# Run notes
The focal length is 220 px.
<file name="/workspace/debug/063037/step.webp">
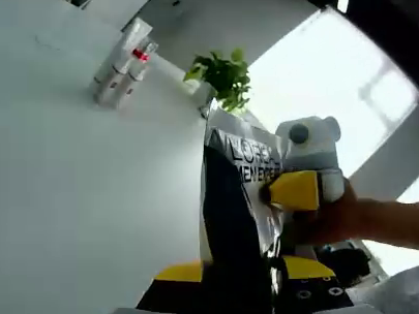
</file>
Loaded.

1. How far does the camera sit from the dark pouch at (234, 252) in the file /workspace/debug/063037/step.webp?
Around 8.7 centimetres
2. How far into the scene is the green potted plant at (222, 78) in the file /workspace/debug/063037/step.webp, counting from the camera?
Around 108.5 centimetres
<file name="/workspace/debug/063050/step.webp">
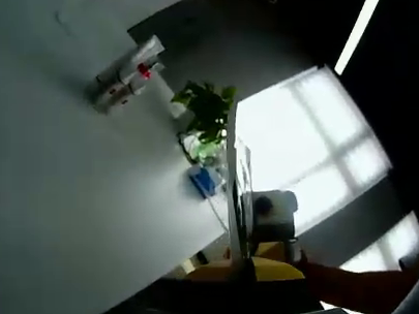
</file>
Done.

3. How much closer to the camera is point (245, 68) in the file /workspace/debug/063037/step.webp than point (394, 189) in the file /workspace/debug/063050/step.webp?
93.9 centimetres
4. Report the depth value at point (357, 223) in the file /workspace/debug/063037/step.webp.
Around 21.3 centimetres
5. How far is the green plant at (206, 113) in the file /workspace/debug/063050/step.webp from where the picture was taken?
Around 118.2 centimetres
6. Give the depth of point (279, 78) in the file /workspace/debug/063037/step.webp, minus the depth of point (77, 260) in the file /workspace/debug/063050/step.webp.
219.6 centimetres
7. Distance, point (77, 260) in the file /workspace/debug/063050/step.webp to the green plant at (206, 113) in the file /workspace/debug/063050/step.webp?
Around 105.5 centimetres
